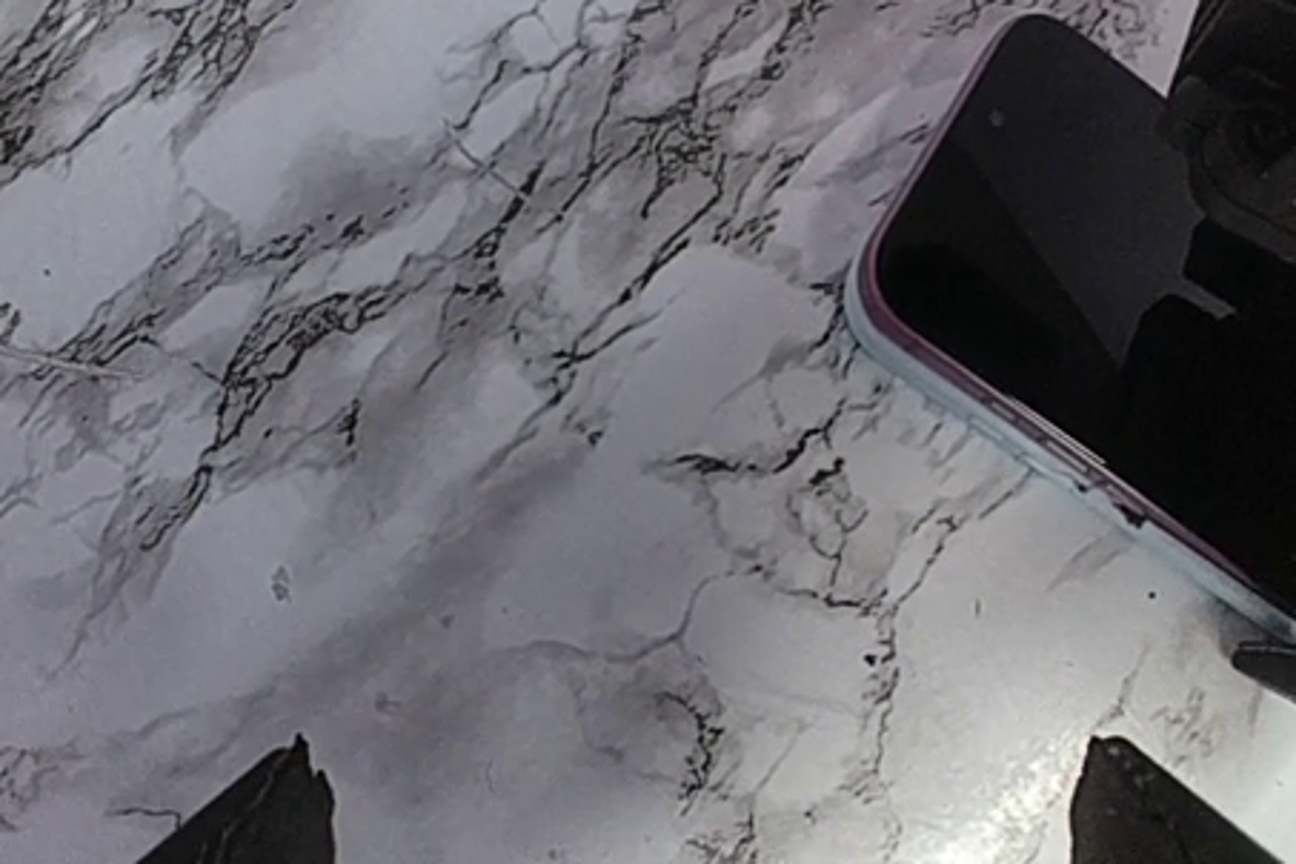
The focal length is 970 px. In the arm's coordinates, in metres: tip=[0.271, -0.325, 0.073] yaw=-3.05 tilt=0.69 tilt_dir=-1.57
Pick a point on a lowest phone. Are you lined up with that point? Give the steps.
Lowest phone: pixel (1045, 276)
Going straight down, the gripper lands at: (675, 715)
Offset right in the picture: about 0.064 m
Offset up in the picture: about 0.072 m
Picture right, in the arm's axes = (cos(yaw), sin(yaw)) = (cos(-3.05), sin(-3.05)) = (-0.996, -0.091)
Picture up, in the arm's axes = (-sin(yaw), cos(yaw)) = (0.091, -0.996)
Move = offset right * picture right + offset up * picture up = 0.064 * (-0.996, -0.091) + 0.072 * (0.091, -0.996) = (-0.057, -0.078) m
Goal = tip + move = (0.271, -0.325) + (-0.057, -0.078) = (0.214, -0.403) m
Distance to move = sqrt((-0.057)^2 + (-0.078)^2) = 0.097 m
Lined up (within 0.02 m)? 0.097 >= 0.02, so no
